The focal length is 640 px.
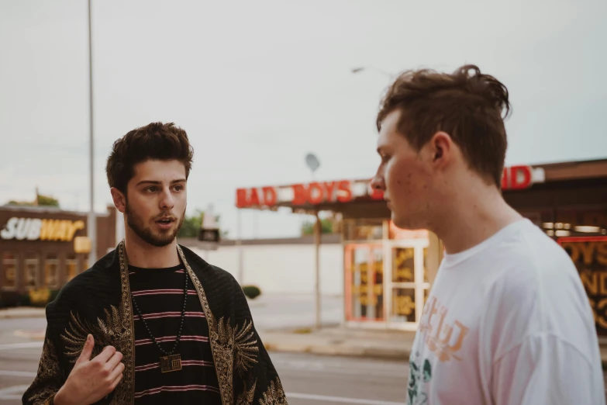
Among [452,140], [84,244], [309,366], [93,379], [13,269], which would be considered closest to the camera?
[452,140]

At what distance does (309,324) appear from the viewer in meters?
22.5

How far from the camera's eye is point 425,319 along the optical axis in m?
1.77

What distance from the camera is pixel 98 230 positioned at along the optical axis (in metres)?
40.7

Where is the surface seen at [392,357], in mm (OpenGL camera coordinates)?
(2072, -3595, -14844)

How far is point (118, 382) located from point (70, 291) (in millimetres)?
485

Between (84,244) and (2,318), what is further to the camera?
(2,318)

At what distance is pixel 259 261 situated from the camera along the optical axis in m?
55.2

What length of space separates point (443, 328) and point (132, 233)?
155 cm

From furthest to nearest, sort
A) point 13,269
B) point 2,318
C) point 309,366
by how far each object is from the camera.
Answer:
1. point 13,269
2. point 2,318
3. point 309,366

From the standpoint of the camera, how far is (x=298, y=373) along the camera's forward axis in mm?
12133

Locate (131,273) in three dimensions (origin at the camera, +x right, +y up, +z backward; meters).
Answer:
(-0.73, -0.30, -2.69)

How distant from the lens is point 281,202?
1869cm

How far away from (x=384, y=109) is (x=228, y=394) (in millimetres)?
1393

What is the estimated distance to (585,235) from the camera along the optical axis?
16844 mm

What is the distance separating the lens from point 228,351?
2641 mm

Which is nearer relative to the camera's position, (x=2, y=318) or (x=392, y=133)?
(x=392, y=133)

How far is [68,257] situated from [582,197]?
30.2 meters

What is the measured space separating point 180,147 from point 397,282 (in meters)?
17.6

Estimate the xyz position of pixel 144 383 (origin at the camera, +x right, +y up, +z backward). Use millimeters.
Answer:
(-623, -709, -2502)

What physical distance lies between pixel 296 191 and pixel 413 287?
4.79m

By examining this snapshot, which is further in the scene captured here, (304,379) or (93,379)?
(304,379)

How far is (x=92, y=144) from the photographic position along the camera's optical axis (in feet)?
66.4
